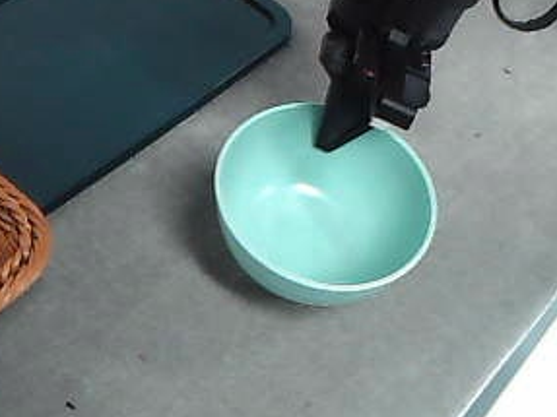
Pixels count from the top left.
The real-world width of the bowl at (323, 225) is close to 12.2 centimeters.
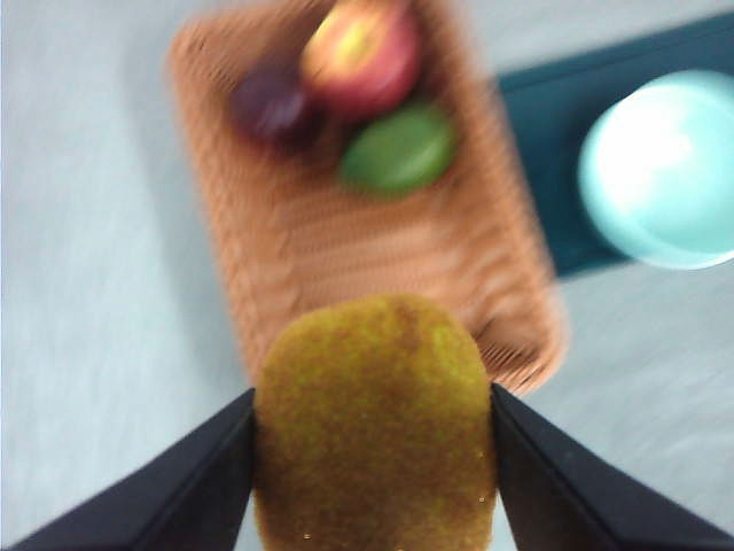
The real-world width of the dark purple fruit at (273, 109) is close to 5.6 centimeters.
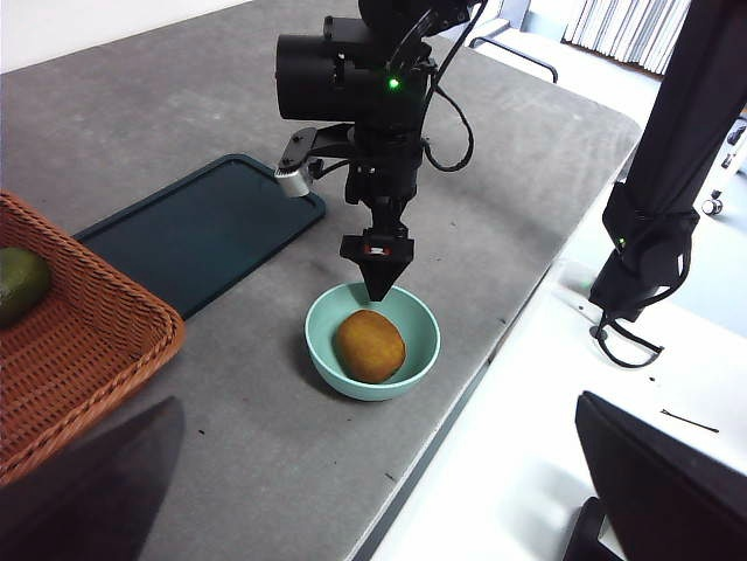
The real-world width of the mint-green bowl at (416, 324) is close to 11.7 centimeters.
